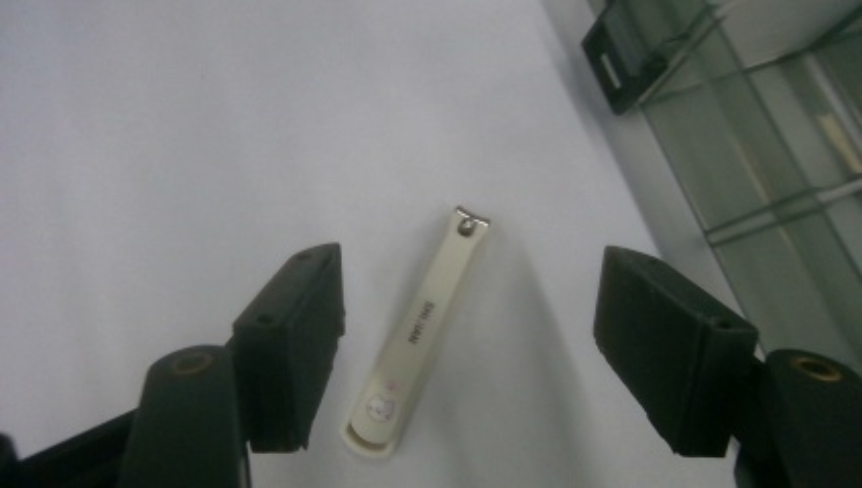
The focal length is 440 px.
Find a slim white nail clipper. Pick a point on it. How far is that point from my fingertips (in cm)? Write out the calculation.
Where the fingertips would meet: at (465, 269), depth: about 11.2 cm
Slim white nail clipper: at (393, 387), depth: about 11.4 cm
Ahead = object depth - fingertip depth = 11.4 - 11.2 = 0.2 cm
Right of the fingertips: about -1.8 cm
Down from the fingertips: about 3.1 cm
Total distance = sqrt(ahead^2 + right^2 + down^2) = sqrt(0.2^2 + (-1.8)^2 + 3.1^2) = 3.6 cm
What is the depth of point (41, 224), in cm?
13.3
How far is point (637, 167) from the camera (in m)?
0.139
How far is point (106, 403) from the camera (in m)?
0.123
